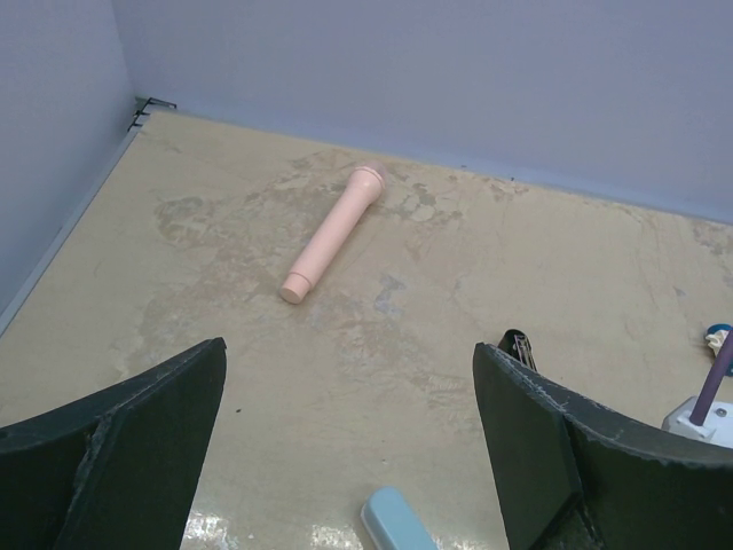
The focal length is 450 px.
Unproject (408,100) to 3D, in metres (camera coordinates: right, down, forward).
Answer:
(0.049, -0.256, 0.638)

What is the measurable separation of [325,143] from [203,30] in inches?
8.42

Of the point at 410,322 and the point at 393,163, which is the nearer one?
the point at 410,322

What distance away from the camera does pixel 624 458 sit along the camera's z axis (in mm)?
63

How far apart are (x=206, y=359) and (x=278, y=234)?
1.353 ft

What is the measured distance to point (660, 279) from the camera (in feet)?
2.04

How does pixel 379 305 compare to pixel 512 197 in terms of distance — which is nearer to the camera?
pixel 379 305

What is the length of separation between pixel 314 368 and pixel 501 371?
1.086ft

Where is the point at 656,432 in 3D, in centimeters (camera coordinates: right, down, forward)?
(5.1, 2.8, 7.9)

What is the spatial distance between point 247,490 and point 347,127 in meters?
0.52

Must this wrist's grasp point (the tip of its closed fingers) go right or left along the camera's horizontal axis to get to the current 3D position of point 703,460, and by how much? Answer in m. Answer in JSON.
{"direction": "right", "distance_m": 0.051}

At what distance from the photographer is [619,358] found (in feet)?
1.70

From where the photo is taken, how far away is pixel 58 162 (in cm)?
50.3

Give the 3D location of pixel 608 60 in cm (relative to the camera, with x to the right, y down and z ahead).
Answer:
(30.9, -28.8, 58.1)

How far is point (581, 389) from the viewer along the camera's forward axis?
47.9cm

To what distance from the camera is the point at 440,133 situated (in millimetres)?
676

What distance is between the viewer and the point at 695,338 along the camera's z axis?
1.848 feet

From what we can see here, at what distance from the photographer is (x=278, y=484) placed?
361 millimetres

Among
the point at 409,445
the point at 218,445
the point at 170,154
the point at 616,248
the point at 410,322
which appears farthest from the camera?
the point at 616,248

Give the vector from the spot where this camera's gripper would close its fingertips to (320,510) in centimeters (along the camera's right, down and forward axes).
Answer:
(-3.5, 16.1, 20.6)

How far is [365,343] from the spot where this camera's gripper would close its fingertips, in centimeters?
31.5

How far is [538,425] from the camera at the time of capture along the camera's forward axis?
0.09 meters

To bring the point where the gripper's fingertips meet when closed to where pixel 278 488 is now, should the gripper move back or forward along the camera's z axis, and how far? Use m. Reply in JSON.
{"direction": "forward", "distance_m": 0.210}

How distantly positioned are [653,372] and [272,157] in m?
0.55

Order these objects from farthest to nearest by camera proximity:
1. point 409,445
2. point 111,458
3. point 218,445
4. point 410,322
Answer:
point 410,322 > point 409,445 > point 218,445 > point 111,458

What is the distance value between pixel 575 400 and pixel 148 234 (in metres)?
0.50

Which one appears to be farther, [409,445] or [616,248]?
[616,248]
